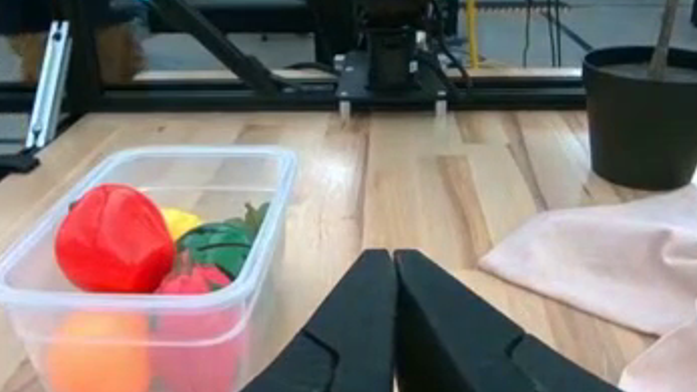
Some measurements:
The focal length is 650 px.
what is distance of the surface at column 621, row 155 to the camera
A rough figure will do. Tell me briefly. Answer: It's about 21 inches away.
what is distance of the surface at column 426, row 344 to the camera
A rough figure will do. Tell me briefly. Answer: It's about 3 inches away.
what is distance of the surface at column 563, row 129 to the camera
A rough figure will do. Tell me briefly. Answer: It's about 26 inches away.
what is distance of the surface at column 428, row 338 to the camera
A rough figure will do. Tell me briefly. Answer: It's about 3 inches away.
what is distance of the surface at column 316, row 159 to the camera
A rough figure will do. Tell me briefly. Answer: It's about 24 inches away.
